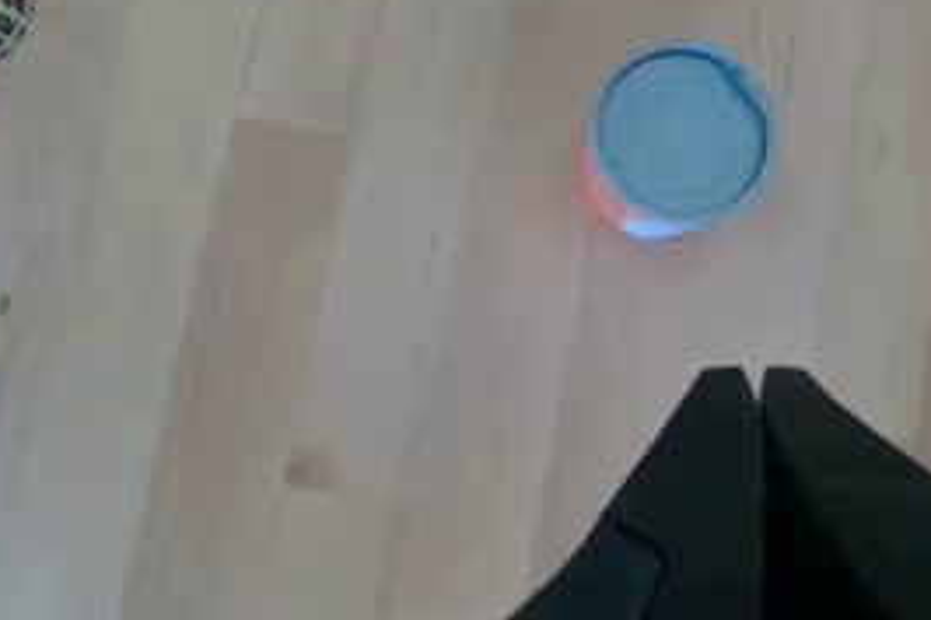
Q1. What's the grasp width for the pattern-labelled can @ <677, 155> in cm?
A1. 6.6 cm.

